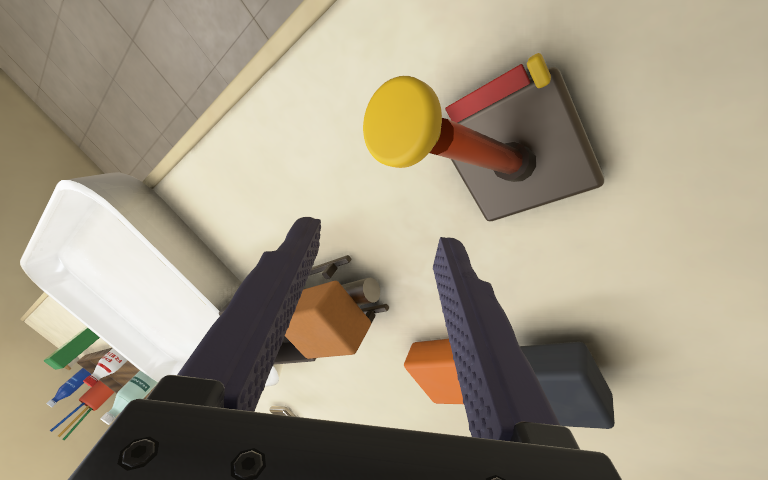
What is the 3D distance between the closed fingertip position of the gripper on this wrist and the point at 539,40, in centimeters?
22.6

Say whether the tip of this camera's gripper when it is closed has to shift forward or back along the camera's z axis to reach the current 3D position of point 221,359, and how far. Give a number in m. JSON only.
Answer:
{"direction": "back", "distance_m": 0.089}

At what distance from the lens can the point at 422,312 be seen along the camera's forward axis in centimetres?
52.8

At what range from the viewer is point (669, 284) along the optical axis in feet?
1.158

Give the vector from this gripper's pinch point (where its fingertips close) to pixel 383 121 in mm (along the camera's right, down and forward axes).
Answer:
(2, -61, 11)

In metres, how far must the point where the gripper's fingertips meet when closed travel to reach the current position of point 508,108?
0.196

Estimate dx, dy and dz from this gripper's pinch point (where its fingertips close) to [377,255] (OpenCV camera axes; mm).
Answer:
(-6, 20, 324)

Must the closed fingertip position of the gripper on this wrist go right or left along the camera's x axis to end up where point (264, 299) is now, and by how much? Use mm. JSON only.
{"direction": "left", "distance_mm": 31}

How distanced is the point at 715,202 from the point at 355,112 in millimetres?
330

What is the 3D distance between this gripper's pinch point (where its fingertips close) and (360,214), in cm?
29.4

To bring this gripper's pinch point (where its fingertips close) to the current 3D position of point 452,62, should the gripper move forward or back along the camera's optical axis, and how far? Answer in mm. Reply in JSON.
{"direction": "forward", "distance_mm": 141}

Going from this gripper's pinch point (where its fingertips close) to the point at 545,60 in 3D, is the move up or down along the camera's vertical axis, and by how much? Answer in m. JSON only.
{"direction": "up", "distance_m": 0.144}

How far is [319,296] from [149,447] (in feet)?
1.414

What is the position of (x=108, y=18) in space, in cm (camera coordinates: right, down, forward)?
(-122.3, -98.3, 158.4)

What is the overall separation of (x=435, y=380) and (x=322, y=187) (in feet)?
1.071

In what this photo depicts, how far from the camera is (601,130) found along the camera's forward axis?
0.296 meters

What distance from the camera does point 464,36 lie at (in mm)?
294

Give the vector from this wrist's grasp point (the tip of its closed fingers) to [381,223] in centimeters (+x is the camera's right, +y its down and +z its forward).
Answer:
(-0.1, -2.3, 28.6)

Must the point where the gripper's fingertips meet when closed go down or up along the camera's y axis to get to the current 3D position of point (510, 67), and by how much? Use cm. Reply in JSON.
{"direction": "up", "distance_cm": 14.4}

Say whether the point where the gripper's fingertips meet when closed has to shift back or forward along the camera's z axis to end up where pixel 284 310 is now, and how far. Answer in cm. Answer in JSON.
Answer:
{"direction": "back", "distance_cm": 6.0}
